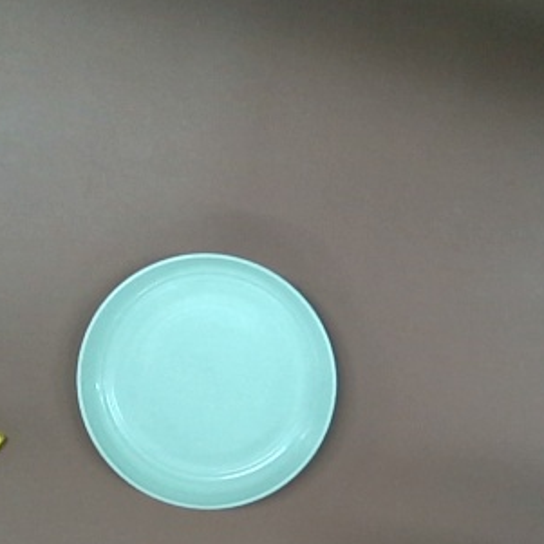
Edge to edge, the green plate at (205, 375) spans 7.8 inches.
